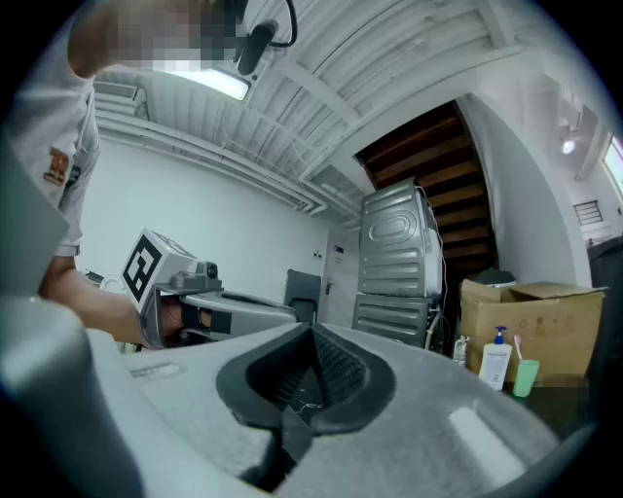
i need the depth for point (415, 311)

70.1 centimetres.

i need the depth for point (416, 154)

135.1 centimetres.

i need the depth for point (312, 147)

178.6 centimetres.

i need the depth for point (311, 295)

243.0 centimetres.

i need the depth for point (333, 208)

310.7 centimetres.

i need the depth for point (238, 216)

206.2 centimetres.

